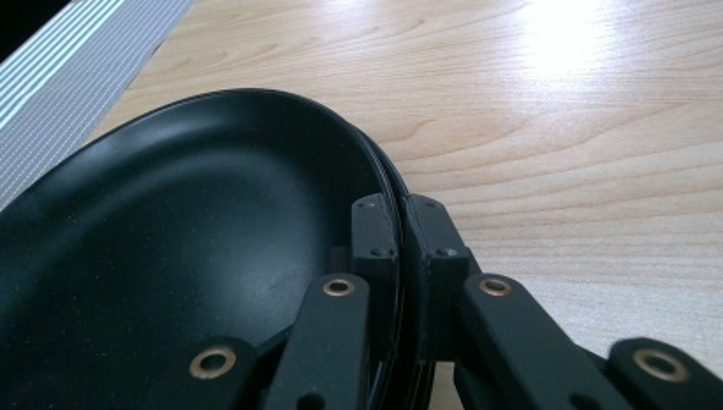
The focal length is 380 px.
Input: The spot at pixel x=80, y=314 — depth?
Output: 177 millimetres
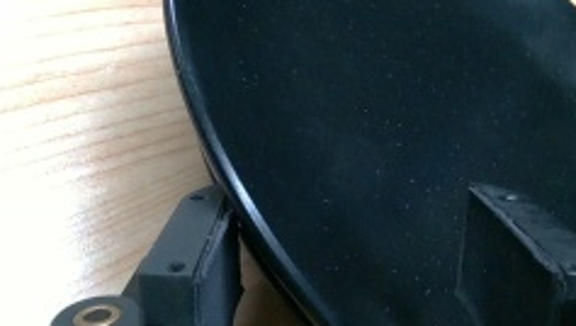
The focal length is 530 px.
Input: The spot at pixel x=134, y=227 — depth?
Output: 139 millimetres
